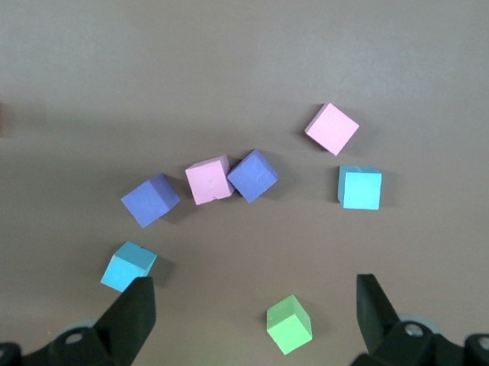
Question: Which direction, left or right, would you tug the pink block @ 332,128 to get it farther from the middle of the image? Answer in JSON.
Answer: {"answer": "right"}

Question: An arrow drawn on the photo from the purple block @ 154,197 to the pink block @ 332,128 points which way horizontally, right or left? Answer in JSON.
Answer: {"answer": "right"}

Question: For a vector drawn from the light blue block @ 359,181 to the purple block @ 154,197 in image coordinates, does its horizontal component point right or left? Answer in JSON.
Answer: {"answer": "left"}

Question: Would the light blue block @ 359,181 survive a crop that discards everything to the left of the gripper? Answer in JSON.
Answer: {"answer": "yes"}

